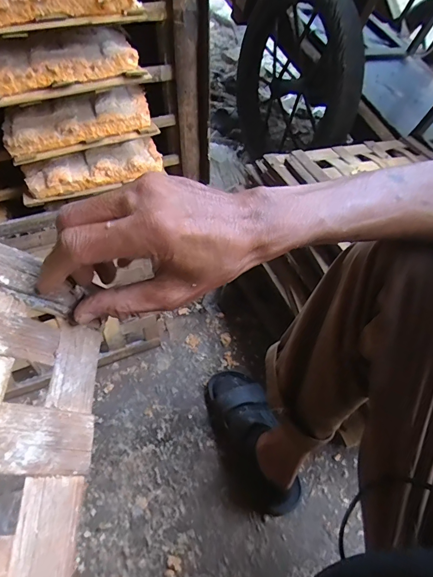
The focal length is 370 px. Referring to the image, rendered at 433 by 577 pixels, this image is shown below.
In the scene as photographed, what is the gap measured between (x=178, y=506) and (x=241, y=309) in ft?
1.39

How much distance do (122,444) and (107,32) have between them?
72.0 cm

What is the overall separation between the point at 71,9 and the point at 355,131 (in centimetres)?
89.0

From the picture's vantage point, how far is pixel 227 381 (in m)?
0.77

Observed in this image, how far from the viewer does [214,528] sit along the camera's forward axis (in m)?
0.65

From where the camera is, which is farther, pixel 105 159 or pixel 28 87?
pixel 105 159

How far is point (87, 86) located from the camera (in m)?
0.48

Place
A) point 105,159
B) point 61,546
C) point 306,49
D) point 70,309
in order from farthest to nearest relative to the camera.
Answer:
point 306,49 → point 105,159 → point 70,309 → point 61,546

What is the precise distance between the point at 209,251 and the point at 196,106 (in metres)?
0.48

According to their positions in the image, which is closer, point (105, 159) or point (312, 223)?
point (312, 223)

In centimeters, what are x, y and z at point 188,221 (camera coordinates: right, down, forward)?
(-1.7, -4.0, 21.7)

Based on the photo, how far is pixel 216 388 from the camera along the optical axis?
30.11 inches

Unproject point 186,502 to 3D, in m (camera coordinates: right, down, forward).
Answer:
(-0.054, 0.382, 0.671)

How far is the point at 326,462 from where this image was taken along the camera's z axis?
723mm

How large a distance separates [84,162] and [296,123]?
4.213 ft

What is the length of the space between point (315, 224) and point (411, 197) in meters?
0.10

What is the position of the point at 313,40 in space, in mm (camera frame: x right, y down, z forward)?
(310, -794, 1154)

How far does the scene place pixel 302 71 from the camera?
1.15 metres

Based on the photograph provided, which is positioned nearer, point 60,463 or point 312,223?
point 60,463

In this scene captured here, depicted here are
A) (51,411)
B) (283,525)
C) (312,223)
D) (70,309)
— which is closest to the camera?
(51,411)

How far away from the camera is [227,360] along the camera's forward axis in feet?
2.73

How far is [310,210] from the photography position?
0.918 ft

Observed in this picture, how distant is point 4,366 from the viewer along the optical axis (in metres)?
0.21
